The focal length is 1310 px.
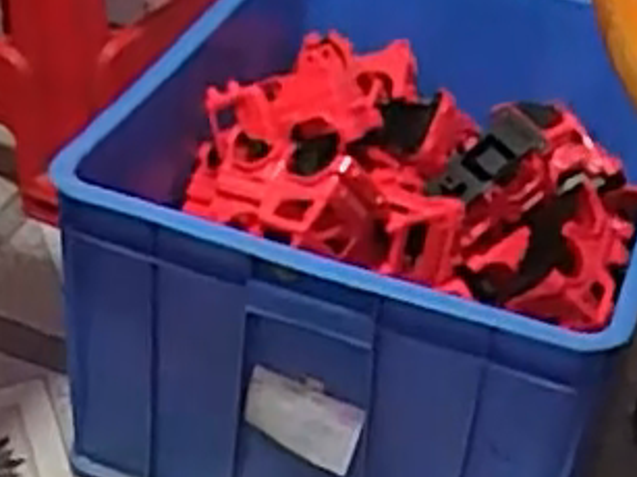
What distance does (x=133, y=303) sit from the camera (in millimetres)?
1135

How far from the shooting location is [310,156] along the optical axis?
121.3cm

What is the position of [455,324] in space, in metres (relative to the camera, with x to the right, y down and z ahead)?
(0.105, 0.066, 1.001)

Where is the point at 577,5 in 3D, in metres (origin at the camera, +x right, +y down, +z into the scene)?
(0.295, -0.266, 1.485)

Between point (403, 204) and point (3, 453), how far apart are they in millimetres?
459

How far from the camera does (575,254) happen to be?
1.268 metres

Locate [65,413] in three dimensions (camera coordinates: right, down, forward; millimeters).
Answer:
(-246, 171, 1291)

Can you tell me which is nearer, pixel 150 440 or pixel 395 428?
pixel 395 428

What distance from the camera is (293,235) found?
3.624 ft

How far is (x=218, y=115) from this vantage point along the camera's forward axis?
125.0 cm

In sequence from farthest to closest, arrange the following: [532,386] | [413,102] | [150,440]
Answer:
[413,102], [150,440], [532,386]

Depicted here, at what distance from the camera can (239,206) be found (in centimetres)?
115.8

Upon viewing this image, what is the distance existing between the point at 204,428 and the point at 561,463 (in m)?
0.329

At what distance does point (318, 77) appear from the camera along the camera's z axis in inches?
47.16

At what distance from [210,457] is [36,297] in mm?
464

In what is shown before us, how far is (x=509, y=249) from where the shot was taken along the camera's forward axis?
51.64 inches

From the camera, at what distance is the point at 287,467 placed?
1.173 meters

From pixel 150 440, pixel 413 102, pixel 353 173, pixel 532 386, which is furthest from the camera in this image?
pixel 413 102

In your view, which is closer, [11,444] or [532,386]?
[532,386]

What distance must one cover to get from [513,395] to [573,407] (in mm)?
48

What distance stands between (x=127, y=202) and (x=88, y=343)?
217mm

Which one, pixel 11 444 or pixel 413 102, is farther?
pixel 413 102

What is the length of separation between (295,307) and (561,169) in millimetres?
443
